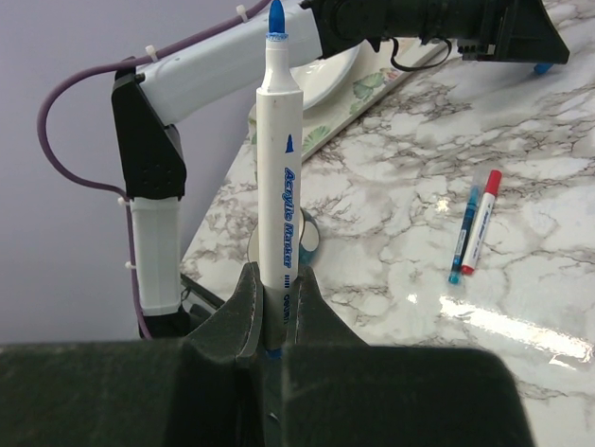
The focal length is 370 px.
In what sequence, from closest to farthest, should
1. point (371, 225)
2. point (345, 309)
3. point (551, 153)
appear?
point (551, 153), point (345, 309), point (371, 225)

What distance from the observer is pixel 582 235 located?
0.33 metres

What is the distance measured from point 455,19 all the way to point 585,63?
0.16 metres

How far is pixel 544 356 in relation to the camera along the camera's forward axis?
0.31 meters

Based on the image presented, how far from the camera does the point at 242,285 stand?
0.12 metres

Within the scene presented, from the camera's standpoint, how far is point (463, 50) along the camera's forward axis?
427 mm

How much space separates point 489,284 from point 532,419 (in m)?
0.12

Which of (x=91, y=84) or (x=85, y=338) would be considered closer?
(x=91, y=84)

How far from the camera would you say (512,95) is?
1.480 feet

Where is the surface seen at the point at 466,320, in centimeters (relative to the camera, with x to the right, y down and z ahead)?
(17.0, 9.7, 36.9)

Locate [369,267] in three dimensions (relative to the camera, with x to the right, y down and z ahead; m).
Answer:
(0.093, 0.057, 0.479)

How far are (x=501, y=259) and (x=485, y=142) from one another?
6.11 inches

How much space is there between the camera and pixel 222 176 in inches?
35.74

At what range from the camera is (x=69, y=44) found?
67.9cm

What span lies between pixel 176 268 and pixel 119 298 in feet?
1.28

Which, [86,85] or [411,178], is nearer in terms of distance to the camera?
[411,178]

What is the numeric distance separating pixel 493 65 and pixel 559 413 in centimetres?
41.6

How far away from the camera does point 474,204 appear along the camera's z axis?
41.3cm

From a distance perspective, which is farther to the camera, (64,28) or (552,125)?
(64,28)

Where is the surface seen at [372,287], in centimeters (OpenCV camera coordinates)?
(9.3, 8.0, 46.3)

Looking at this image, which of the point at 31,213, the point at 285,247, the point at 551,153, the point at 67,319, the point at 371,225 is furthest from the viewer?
the point at 67,319

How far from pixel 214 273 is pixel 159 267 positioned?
24.5 centimetres

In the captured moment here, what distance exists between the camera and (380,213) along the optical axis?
50.8 cm
